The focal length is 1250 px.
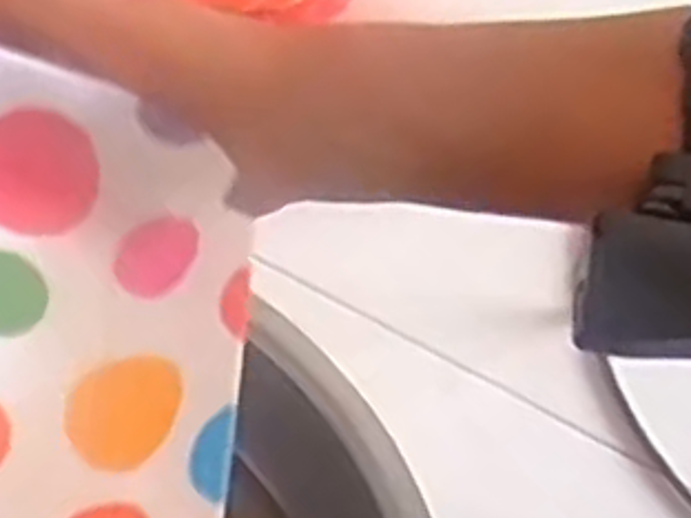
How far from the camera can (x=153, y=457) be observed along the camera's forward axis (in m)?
0.324

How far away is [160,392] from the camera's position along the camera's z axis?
333 mm

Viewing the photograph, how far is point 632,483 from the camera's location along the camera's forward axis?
2.370 ft

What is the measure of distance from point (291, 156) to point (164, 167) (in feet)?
0.132

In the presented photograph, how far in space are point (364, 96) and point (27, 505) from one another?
15.0cm

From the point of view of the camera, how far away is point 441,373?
2.409 ft

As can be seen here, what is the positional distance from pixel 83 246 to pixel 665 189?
0.162 metres

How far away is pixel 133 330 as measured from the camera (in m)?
0.355

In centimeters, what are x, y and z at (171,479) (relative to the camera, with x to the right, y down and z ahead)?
(-4.4, 5.5, 32.0)

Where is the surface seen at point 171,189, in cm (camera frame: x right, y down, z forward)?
(-5.2, -2.1, 37.2)

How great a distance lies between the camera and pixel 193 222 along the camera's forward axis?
369mm

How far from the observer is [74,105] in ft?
1.206

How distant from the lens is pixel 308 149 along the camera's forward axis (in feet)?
1.257

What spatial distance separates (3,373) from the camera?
0.334 meters

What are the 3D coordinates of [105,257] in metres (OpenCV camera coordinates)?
(-0.072, 0.000, 0.369)
